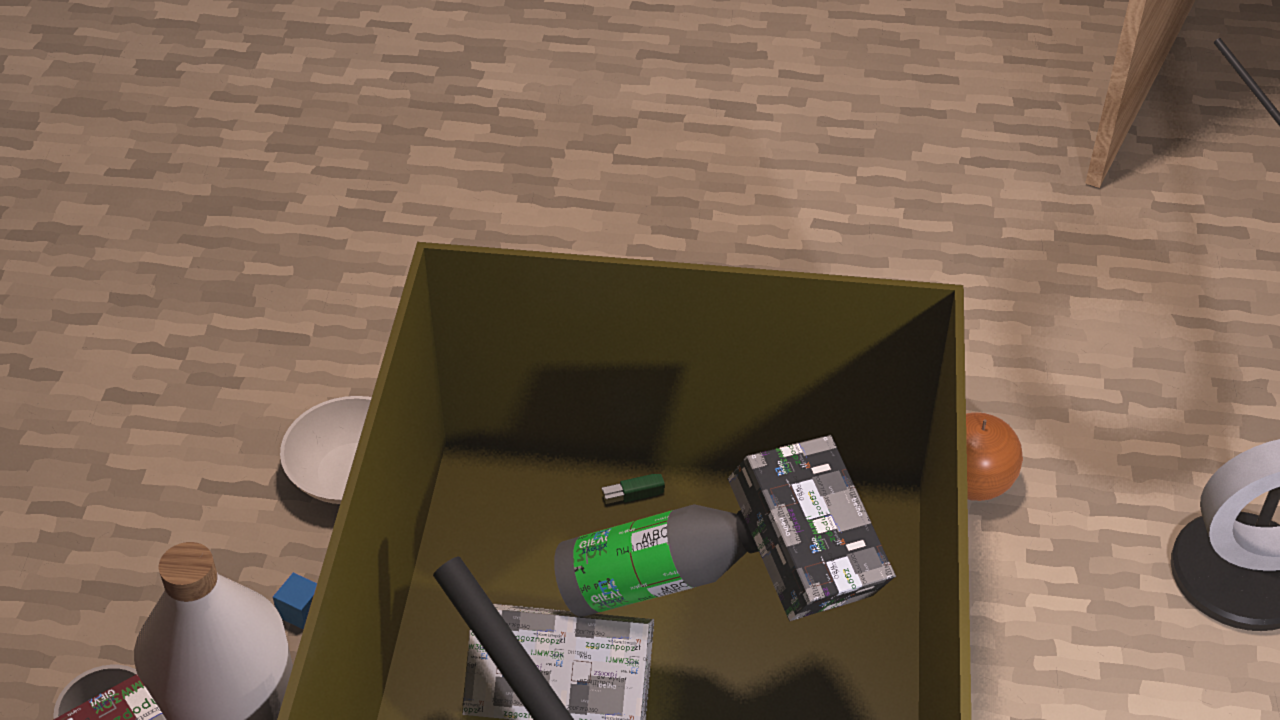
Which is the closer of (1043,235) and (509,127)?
(1043,235)

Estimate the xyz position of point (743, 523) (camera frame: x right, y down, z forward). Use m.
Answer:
(0.069, 0.108, 1.189)

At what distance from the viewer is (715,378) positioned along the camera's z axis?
1.383 metres

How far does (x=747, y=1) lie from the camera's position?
1.909 metres

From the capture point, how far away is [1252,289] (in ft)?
5.271

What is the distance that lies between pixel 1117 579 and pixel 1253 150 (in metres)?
0.564

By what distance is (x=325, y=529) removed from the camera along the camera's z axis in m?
1.414

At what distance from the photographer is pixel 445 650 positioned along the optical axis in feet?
4.371

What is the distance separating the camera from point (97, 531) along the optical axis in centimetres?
141.2

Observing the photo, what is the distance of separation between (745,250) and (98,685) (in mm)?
707

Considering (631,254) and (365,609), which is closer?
(365,609)

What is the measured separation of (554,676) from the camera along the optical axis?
48.56 inches

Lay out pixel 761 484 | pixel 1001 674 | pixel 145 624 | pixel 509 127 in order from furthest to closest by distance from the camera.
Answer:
pixel 509 127, pixel 1001 674, pixel 761 484, pixel 145 624

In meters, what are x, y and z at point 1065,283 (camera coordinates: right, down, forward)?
(0.382, -0.069, 1.611)

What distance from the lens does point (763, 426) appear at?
1.416 meters

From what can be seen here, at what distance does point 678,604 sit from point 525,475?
17.6 cm

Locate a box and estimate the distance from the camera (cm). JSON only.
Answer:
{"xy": [810, 527], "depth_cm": 115.4}

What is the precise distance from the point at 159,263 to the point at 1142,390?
0.875 m

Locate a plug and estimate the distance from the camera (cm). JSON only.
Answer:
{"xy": [634, 489], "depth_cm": 142.2}
